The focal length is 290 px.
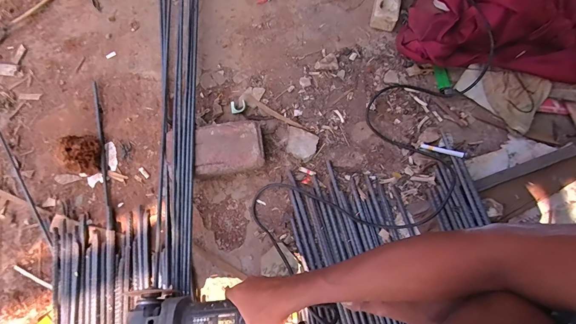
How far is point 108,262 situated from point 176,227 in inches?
6.21

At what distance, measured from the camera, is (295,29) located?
0.679 metres

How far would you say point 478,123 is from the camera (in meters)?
0.613

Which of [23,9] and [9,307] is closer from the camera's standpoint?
[9,307]

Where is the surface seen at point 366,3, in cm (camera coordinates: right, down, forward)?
(18.5, -37.4, 67.9)

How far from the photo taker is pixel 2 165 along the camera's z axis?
0.611m

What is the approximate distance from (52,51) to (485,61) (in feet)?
3.172

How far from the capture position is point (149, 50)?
26.42 inches

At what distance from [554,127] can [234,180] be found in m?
0.677

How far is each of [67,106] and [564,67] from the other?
105.0 cm

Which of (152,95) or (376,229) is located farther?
(152,95)

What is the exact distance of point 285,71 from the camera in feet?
2.175

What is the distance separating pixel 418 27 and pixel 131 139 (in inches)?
26.23

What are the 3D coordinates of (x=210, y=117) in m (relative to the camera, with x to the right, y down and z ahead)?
(-0.171, -0.098, 0.639)

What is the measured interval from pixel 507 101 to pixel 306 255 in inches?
20.18

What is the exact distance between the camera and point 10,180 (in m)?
0.602

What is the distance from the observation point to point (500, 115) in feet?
1.972

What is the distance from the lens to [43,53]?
674 mm

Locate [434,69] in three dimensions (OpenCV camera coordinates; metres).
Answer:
(0.323, -0.204, 0.635)

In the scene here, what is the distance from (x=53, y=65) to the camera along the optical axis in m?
0.670

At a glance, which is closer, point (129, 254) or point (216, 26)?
point (129, 254)
